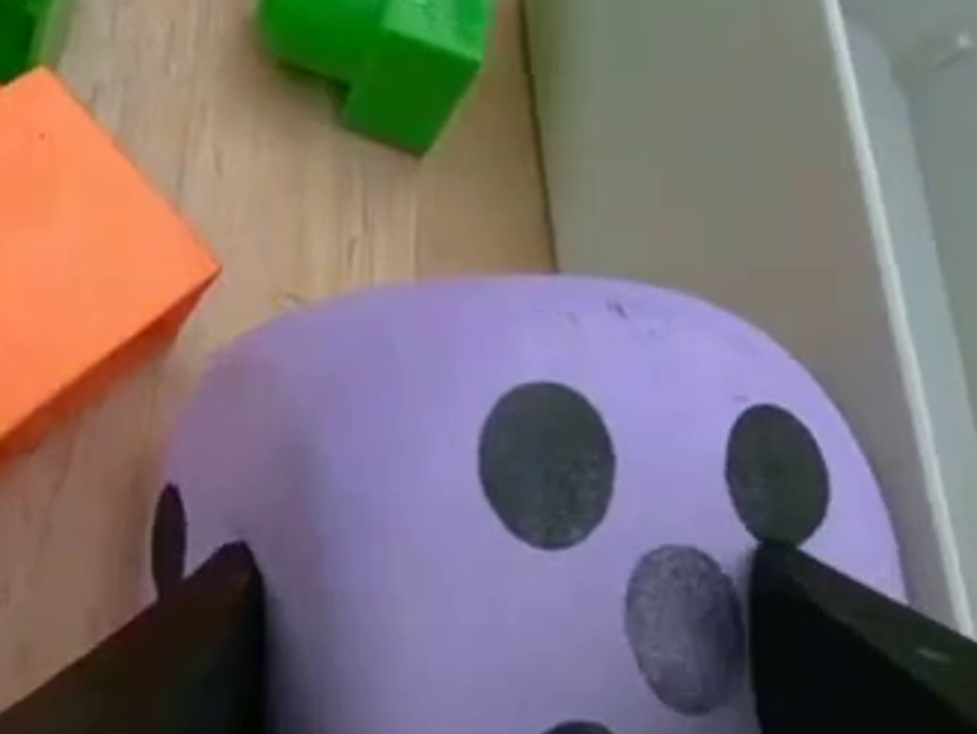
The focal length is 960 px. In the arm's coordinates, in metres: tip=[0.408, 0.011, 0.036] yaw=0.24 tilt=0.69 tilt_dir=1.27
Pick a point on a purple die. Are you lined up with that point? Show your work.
Purple die: at (536, 569)
Going straight down, the gripper lands at: (511, 587)
Error right in the image: about -0.006 m (as if seen from straight overhead; perspective puts the point's pixel right of the landing spot)
Error up in the image: about 0.000 m
Image right, in the arm's axes = (cos(yaw), sin(yaw)) = (cos(0.24), sin(0.24)) = (0.971, 0.238)
Image up, in the arm's axes = (-sin(yaw), cos(yaw)) = (-0.238, 0.971)
Move = error right * image right + error up * image up = -0.006 * (0.971, 0.238) + 0.000 * (-0.238, 0.971) = (-0.006, -0.001) m
New position = tip + move = (0.408, 0.011) + (-0.006, -0.001) = (0.402, 0.010) m
Distance to move = sqrt((-0.006)^2 + (-0.001)^2) = 0.006 m
Lined up (within 0.02 m)? 0.006 < 0.02, so yes
